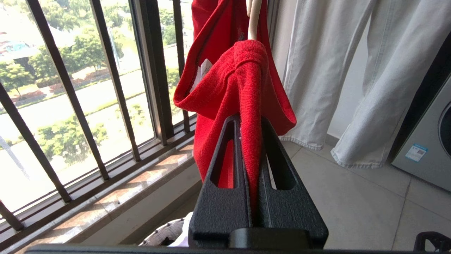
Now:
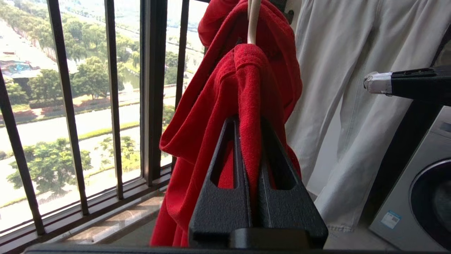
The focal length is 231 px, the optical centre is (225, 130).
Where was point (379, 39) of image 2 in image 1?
out of view
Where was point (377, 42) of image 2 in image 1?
out of view
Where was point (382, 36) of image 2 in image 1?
out of view
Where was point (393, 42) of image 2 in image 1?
out of view
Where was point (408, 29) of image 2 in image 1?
out of view
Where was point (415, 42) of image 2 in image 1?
out of view
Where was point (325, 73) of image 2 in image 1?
out of view
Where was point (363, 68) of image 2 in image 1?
out of view
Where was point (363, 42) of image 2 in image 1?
out of view
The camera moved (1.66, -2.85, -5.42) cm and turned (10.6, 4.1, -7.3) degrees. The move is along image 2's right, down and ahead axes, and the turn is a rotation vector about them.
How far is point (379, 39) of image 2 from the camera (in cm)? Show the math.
Same point in image 1: out of view, so can't triangulate
Depth ≈ 58.0 cm
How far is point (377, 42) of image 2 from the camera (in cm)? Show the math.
Same point in image 1: out of view, so can't triangulate
Depth ≈ 58.3 cm
